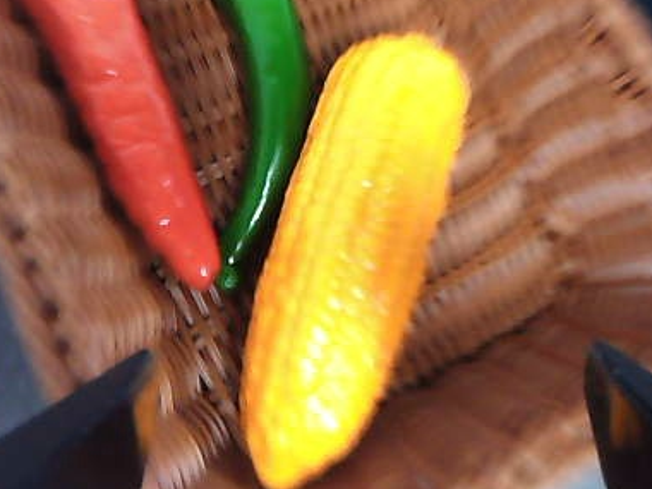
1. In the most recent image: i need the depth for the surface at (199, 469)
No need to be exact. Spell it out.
two hundred sixteen millimetres
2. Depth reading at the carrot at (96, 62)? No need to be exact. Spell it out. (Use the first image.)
two hundred thirty-five millimetres
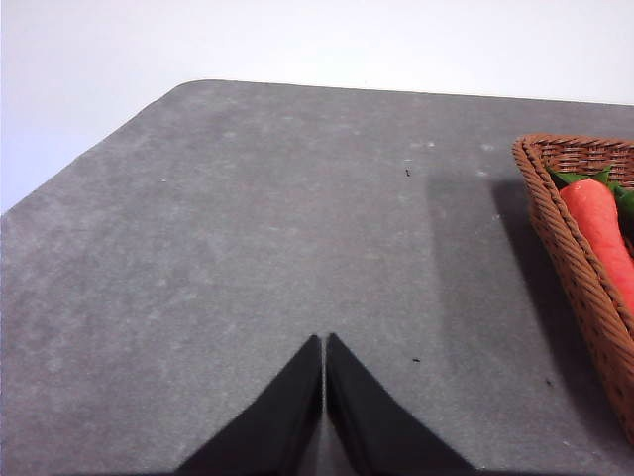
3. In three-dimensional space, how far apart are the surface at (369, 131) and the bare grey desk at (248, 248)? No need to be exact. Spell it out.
two hundred eighty-three millimetres
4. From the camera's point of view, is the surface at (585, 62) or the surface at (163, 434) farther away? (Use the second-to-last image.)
the surface at (585, 62)
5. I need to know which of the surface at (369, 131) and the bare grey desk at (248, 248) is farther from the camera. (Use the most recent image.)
the surface at (369, 131)
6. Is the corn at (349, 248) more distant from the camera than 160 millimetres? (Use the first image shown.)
yes
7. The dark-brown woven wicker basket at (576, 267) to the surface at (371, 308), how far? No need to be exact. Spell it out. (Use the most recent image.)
one hundred twenty-five millimetres
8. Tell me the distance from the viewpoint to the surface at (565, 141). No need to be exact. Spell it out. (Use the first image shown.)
two hundred sixty-one millimetres
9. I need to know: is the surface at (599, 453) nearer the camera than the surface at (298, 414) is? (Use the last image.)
no
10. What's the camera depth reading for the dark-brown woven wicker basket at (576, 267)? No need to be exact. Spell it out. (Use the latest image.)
two hundred fifty millimetres
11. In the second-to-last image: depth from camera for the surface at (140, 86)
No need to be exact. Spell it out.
two hundred thirty-eight millimetres
